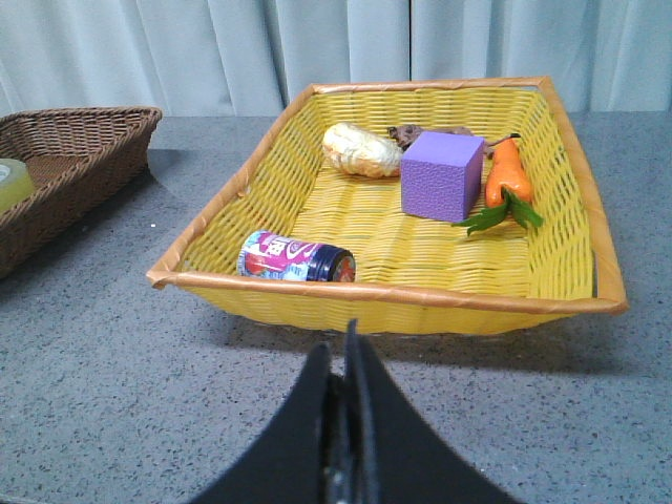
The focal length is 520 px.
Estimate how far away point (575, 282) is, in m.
0.32
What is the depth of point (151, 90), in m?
0.84
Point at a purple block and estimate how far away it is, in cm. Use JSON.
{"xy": [442, 165], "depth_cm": 44.6}
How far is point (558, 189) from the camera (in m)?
0.42
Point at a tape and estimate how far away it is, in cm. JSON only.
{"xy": [17, 186], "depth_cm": 51.4}
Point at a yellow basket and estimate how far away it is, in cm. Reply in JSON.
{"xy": [427, 278], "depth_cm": 40.9}
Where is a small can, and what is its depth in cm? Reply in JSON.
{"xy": [274, 256], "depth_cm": 37.1}
